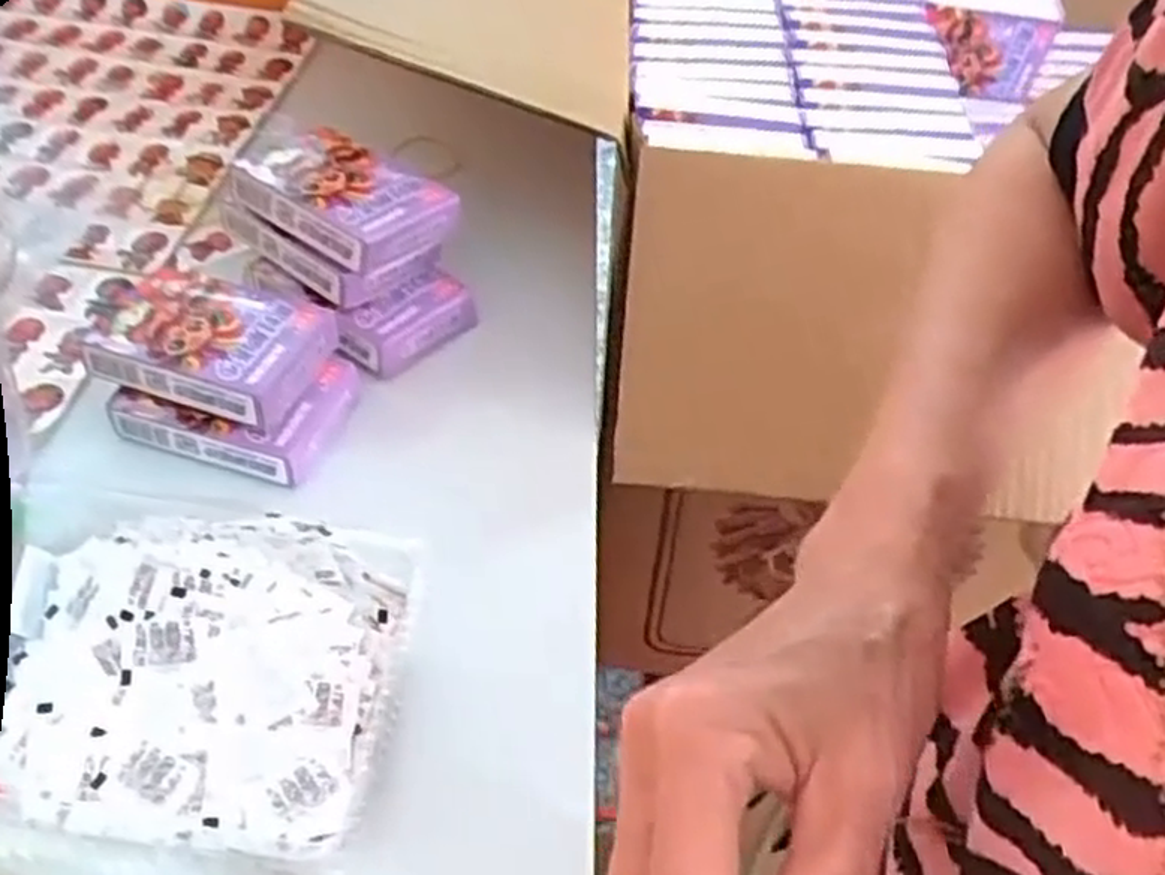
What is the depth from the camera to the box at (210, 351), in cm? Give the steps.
Edges: (104, 308), (317, 376)
Physical size across the view: about 10.2 cm
Size in pixels = sqrt((317 - 104)^2 + (376 - 308)^2) = 224 px
Focal length: about 1050 px
Depth = focal length * physical size / size in pixels = 1050 * 10.2 / 224 = 47.8 cm
